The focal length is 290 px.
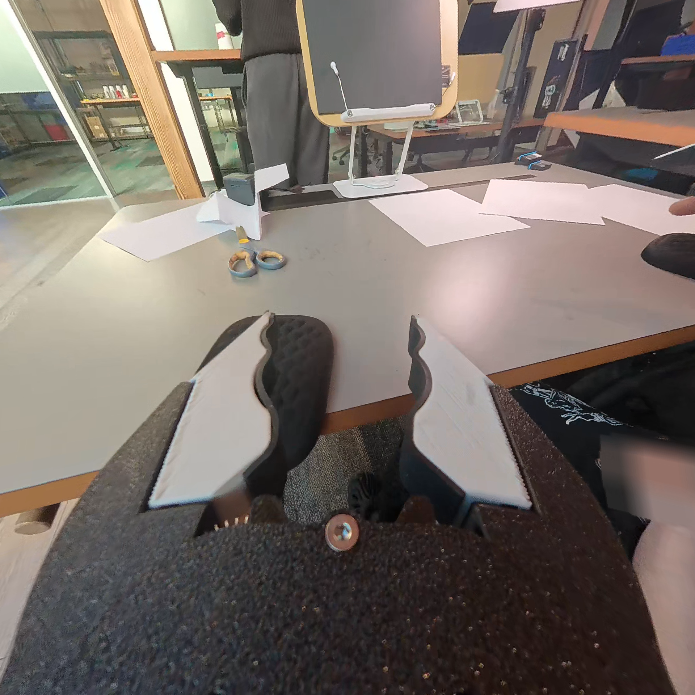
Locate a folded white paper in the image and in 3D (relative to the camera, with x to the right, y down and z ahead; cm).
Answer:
[240,210], at (-23.9, -30.6, 65.3)

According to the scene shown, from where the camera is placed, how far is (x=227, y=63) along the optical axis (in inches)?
56.67

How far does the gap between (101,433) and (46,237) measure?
3387 mm

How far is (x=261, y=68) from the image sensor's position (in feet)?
4.09

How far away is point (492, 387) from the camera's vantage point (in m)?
0.09

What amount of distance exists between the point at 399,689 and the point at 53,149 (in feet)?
24.61

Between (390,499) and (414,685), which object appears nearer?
(414,685)

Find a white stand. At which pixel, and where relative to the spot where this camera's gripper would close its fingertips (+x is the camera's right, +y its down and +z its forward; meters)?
(381, 187), offset (0.088, -0.403, 0.607)

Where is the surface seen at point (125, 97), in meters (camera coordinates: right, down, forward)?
(-2.777, -3.121, 3.641)

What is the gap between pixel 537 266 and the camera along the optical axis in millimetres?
431

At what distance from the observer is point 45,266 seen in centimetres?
205.6

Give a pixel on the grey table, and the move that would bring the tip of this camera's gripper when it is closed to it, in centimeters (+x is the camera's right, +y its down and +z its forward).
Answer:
[376,286], offset (4.1, -7.2, 25.8)

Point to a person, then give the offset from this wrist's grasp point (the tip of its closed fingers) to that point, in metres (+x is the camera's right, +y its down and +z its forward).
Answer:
[278,75], offset (-0.299, -1.163, 1.110)

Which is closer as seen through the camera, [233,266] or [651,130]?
[233,266]

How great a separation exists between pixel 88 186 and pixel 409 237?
4996 mm

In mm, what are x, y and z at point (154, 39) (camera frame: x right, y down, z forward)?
(-1779, -2835, 2685)

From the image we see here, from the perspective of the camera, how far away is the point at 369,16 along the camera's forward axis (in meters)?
0.58

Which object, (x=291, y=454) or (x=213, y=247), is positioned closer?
(x=291, y=454)

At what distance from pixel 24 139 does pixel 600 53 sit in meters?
7.46

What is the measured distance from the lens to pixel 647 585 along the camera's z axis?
19.1 cm

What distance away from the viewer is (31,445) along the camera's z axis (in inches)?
9.61
